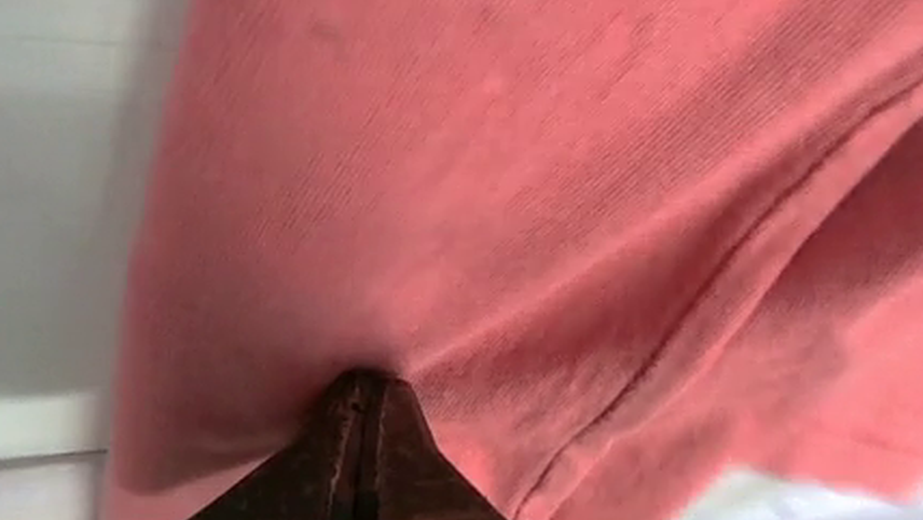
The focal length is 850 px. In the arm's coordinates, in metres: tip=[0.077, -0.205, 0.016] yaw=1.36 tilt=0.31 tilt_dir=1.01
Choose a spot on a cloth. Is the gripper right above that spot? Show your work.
Cloth: at (652, 115)
Going straight down, the gripper lands at: (368, 376)
Error right in the picture: about 0.042 m
Error up in the picture: about 0.053 m
Picture right, in the arm's axes = (cos(yaw), sin(yaw)) = (cos(1.36), sin(1.36)) = (0.209, 0.978)
Picture up, in the arm's axes = (-sin(yaw), cos(yaw)) = (-0.978, 0.209)
Move = error right * picture right + error up * picture up = 0.042 * (0.209, 0.978) + 0.053 * (-0.978, 0.209) = (-0.043, 0.052) m
New position = tip + move = (0.077, -0.205) + (-0.043, 0.052) = (0.034, -0.153) m
Distance to move = sqrt((-0.043)^2 + 0.052^2) = 0.067 m
Lined up (within 0.02 m)? 0.067 >= 0.02, so no
